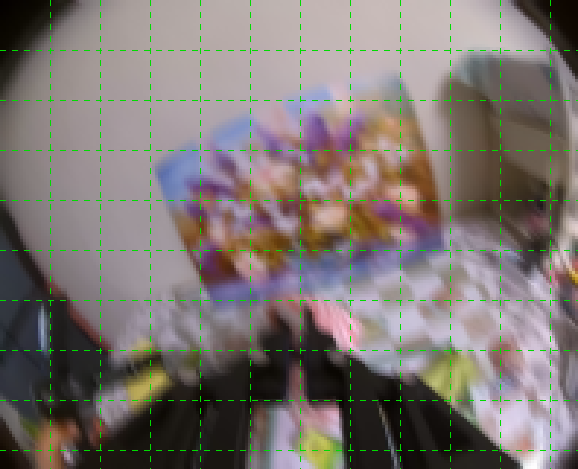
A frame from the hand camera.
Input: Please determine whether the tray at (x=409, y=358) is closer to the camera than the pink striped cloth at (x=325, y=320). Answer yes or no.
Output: No.
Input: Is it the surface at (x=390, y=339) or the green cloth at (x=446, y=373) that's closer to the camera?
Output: The green cloth at (x=446, y=373).
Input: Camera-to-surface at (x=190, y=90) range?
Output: Approximately 36.7 cm.
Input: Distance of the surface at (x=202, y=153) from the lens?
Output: Approximately 41.7 cm.
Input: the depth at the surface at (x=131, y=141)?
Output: Approximately 43.1 cm.
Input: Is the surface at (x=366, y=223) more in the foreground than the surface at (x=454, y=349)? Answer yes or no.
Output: No.
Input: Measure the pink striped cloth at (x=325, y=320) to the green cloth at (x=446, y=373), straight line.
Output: Approximately 25.6 cm.
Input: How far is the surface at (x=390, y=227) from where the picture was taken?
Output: Approximately 42.9 cm.
